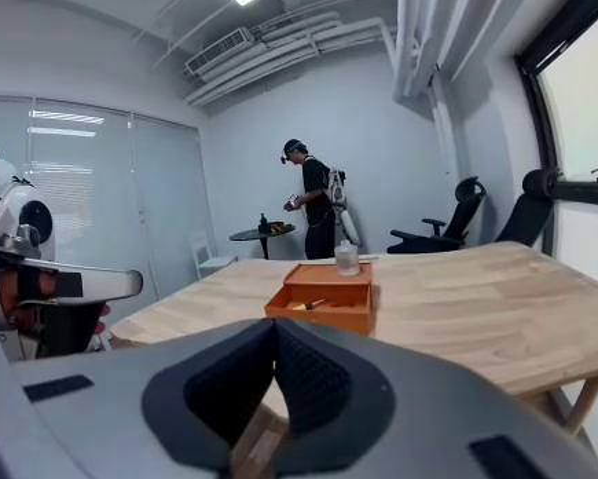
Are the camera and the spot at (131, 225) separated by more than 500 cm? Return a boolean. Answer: False
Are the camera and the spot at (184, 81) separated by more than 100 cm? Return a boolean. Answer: True
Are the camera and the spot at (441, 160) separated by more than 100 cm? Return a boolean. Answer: True
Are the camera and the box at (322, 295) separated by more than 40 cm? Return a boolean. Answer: True
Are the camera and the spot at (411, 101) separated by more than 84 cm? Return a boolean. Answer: True
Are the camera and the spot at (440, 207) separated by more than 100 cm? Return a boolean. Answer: True
